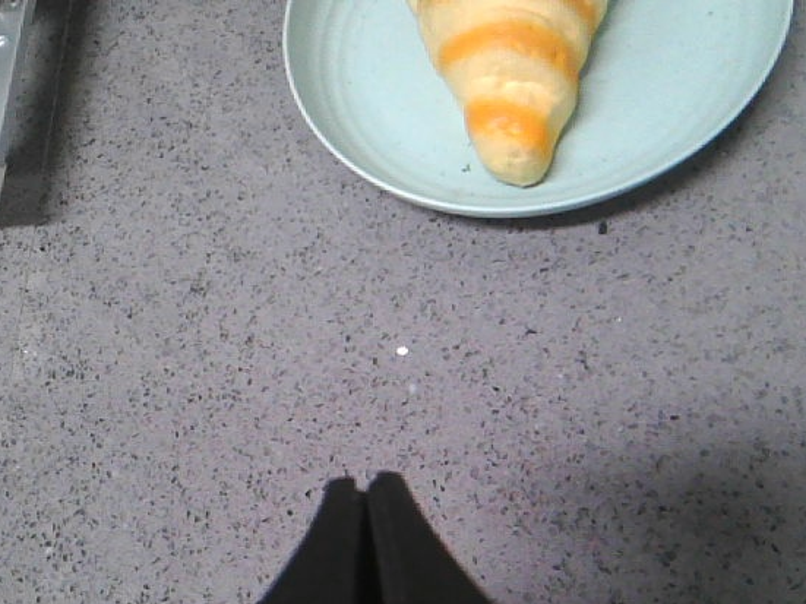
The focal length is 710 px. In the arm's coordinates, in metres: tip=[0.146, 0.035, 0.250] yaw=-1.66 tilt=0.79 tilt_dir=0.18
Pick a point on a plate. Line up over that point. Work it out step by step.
Plate: pixel (676, 69)
Where the gripper would land: (483, 583)
Gap right in the image ~ 0.094 m
Gap up in the image ~ 0.193 m
Image right, in the arm's axes = (cos(yaw), sin(yaw)) = (cos(-1.66), sin(-1.66)) = (-0.089, -0.996)
Image up, in the arm's axes = (-sin(yaw), cos(yaw)) = (0.996, -0.089)
Move = gap right * image right + gap up * image up = 0.094 * (-0.089, -0.996) + 0.193 * (0.996, -0.089) = (0.184, -0.111) m
New position = tip + move = (0.146, 0.035) + (0.184, -0.111) = (0.330, -0.076) m
Length of the move = sqrt(0.184**2 + (-0.111)**2) = 0.215 m
Lined up to begin with (within 0.02 m)? 0.215 >= 0.02, so no
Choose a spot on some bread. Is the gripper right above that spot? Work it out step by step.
Bread: pixel (509, 57)
Where the gripper would land: (483, 583)
Gap right in the image ~ 0.031 m
Gap up in the image ~ 0.184 m
Image right, in the arm's axes = (cos(yaw), sin(yaw)) = (cos(-1.66), sin(-1.66)) = (-0.089, -0.996)
Image up, in the arm's axes = (-sin(yaw), cos(yaw)) = (0.996, -0.089)
Move = gap right * image right + gap up * image up = 0.031 * (-0.089, -0.996) + 0.184 * (0.996, -0.089) = (0.181, -0.047) m
New position = tip + move = (0.146, 0.035) + (0.181, -0.047) = (0.327, -0.012) m
Length of the move = sqrt(0.181**2 + (-0.047)**2) = 0.187 m
Lined up (within 0.02 m)? 0.187 >= 0.02, so no
